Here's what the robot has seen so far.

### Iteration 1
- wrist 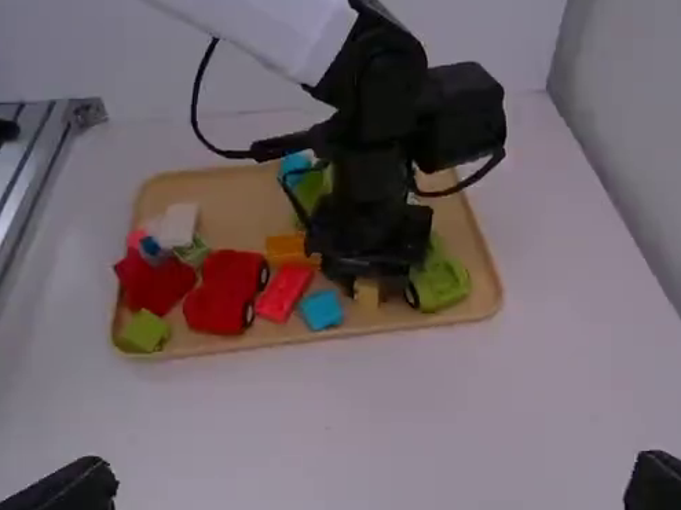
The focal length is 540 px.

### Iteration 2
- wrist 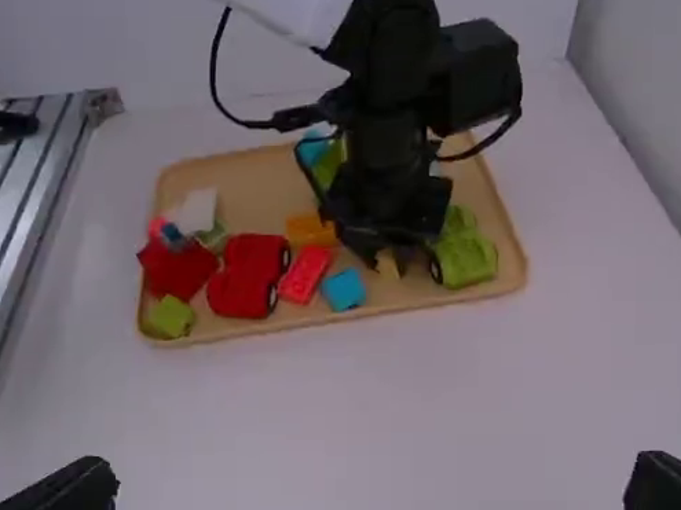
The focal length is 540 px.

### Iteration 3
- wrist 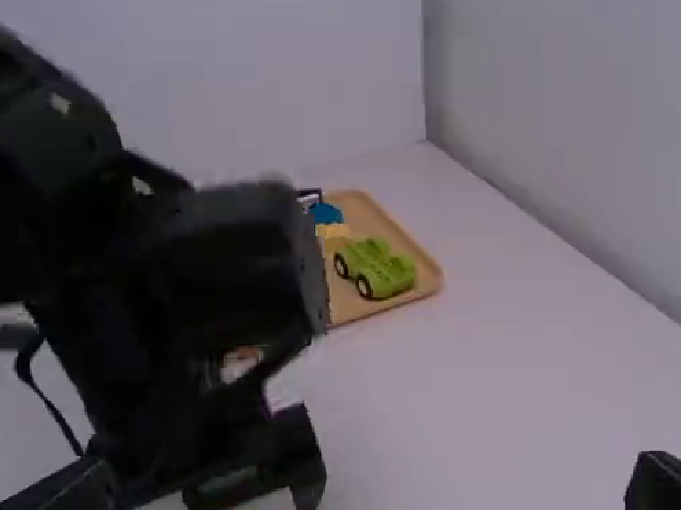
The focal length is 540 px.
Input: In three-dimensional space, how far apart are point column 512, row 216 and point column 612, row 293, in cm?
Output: 18.6 cm
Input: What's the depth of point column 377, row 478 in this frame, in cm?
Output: 39.7 cm
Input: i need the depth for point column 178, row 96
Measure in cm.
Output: 78.0 cm
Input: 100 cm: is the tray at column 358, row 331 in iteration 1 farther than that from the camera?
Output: No
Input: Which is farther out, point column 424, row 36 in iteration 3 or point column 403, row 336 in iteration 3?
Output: Point column 424, row 36 in iteration 3
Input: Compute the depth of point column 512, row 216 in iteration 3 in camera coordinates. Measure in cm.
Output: 69.7 cm
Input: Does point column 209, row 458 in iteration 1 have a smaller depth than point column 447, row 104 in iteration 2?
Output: No
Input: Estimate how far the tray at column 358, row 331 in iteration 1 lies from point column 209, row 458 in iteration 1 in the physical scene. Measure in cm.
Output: 16.9 cm
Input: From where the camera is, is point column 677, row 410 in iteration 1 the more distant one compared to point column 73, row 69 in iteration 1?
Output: No
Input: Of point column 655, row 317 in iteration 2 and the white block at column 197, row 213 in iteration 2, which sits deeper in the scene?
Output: The white block at column 197, row 213 in iteration 2
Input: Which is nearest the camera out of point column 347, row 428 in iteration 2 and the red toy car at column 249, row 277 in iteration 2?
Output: Point column 347, row 428 in iteration 2
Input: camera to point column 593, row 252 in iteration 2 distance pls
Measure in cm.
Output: 52.7 cm
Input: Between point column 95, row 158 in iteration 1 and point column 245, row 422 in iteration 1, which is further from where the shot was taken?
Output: Point column 95, row 158 in iteration 1
